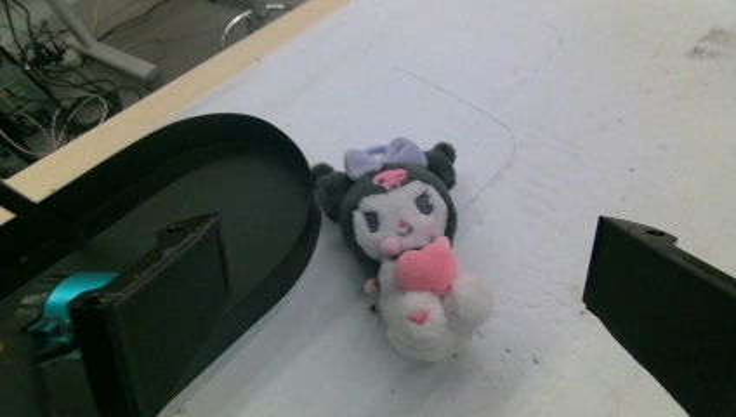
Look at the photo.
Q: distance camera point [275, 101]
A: About 31.9 cm from the camera.
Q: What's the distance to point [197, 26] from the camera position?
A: It's about 158.1 cm away.
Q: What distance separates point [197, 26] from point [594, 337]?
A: Roughly 182.3 cm.
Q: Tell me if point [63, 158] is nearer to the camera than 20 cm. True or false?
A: false
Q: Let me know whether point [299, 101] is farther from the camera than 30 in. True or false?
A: false
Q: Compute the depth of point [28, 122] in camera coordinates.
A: That's 126.5 cm.
